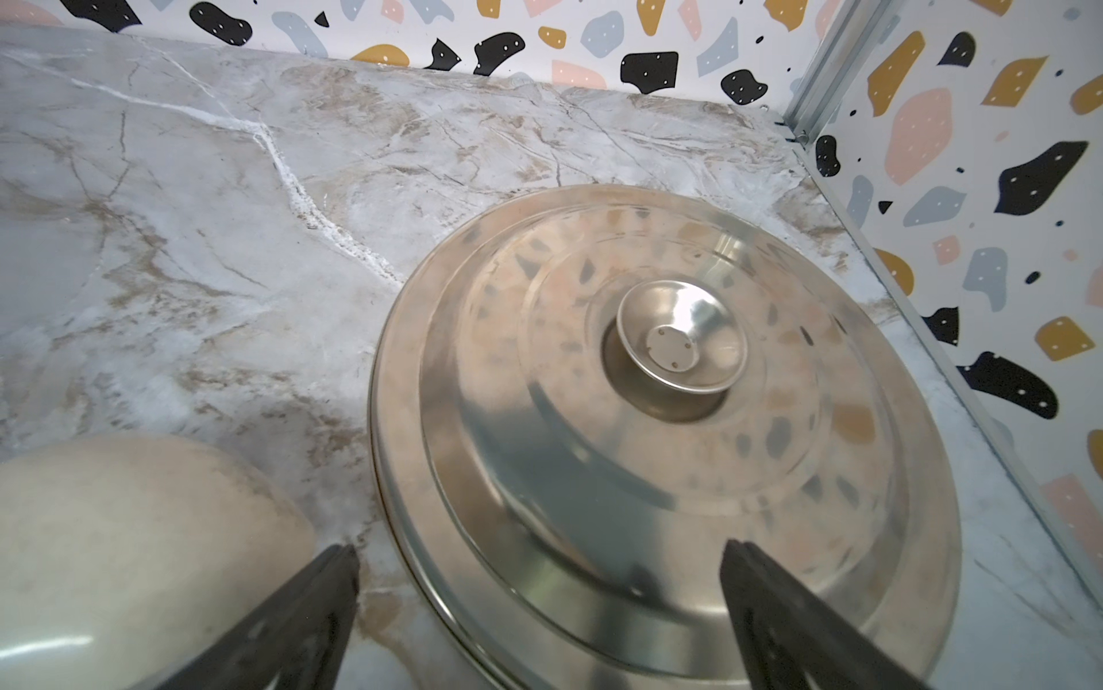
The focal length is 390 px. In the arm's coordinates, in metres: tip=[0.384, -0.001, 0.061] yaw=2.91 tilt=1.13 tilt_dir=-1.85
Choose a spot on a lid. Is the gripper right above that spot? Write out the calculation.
Lid: at (641, 394)
Going straight down, the gripper lands at: (533, 588)
Error right in the picture ≈ 0.042 m
Error up in the picture ≈ 0.062 m
Picture right, in the arm's axes = (cos(yaw), sin(yaw)) = (cos(2.91), sin(2.91)) = (-0.973, 0.230)
Picture up, in the arm's axes = (-sin(yaw), cos(yaw)) = (-0.230, -0.973)
Move = error right × picture right + error up × picture up = 0.042 × (-0.973, 0.230) + 0.062 × (-0.230, -0.973) = (-0.055, -0.051) m
Target = tip + move = (0.384, -0.001) + (-0.055, -0.051) = (0.329, -0.052) m
Distance to move = √((-0.055)² + (-0.051)²) = 0.075 m
Lined up (within 0.02 m)? 0.075 ≥ 0.02, so no
